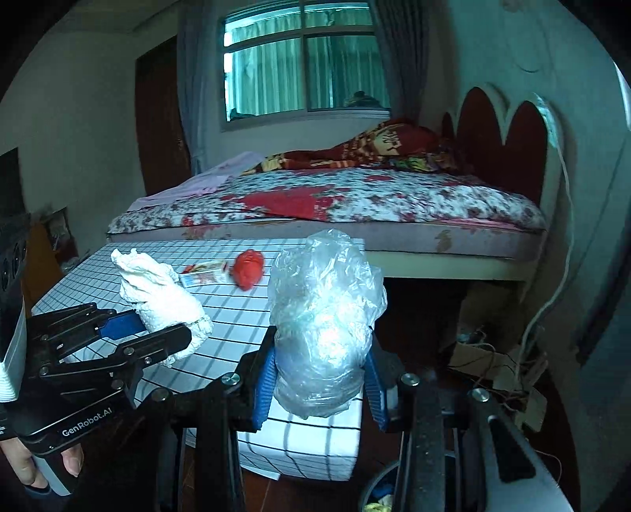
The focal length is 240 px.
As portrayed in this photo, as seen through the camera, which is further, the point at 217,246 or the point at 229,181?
the point at 229,181

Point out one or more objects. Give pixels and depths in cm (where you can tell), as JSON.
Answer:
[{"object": "dark wooden door", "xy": [158, 118], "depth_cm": 177.6}, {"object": "curtained window", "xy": [304, 63]}, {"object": "bed", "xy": [355, 201], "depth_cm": 69.3}, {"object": "red scalloped headboard", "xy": [496, 138], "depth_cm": 80.3}]

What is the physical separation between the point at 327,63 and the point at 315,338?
8.163 ft

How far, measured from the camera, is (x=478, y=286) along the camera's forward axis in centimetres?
79.1

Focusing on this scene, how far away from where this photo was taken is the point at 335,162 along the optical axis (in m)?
1.37

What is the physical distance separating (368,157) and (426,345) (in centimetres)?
113.3

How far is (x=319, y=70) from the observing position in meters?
1.64

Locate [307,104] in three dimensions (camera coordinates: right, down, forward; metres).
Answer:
(-0.081, -1.468, 1.762)

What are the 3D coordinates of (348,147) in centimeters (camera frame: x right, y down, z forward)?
(22.1, -87.8, 154.4)

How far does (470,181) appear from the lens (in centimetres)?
98.5

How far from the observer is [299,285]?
0.11m

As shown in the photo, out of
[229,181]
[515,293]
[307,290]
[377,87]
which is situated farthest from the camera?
[377,87]

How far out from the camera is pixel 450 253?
27.07 inches

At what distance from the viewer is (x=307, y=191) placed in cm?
79.9

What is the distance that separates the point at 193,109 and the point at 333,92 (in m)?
1.31

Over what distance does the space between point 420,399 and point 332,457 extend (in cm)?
20.9

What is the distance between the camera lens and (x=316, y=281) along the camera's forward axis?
0.340ft

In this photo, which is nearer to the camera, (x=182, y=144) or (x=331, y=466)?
(x=331, y=466)
